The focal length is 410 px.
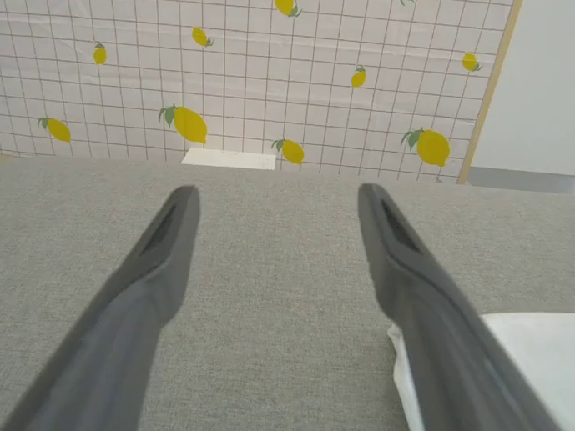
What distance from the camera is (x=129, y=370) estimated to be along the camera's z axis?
0.232ft

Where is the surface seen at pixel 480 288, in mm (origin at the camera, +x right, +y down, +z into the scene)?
(151, 56, 336)

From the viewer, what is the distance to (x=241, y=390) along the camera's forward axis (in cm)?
25.0

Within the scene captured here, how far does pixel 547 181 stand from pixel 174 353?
4.243ft

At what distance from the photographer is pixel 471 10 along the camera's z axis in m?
0.817

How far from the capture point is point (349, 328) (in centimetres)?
29.2

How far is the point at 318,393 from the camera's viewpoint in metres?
0.254

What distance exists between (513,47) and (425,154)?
0.356 meters

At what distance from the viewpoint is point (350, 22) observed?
32.82 inches

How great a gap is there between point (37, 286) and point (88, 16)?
767mm

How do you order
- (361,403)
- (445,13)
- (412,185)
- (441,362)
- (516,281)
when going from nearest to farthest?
(441,362), (361,403), (516,281), (412,185), (445,13)

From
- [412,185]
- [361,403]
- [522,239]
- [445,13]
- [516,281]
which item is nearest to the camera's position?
[361,403]

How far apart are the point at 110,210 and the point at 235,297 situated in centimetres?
16.8

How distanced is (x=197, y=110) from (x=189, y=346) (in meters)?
0.778

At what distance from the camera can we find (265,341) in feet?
0.915

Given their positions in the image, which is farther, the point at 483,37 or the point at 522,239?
the point at 483,37

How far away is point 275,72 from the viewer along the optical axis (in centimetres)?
89.6

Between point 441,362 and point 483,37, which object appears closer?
point 441,362

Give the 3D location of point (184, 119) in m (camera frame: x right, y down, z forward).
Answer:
(-0.256, -0.237, 0.970)

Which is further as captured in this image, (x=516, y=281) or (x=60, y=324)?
(x=516, y=281)

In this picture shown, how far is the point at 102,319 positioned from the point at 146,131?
1.003m

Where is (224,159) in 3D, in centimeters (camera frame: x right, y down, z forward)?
(-15.4, -13.8, 97.8)

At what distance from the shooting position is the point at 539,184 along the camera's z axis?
1.234 meters
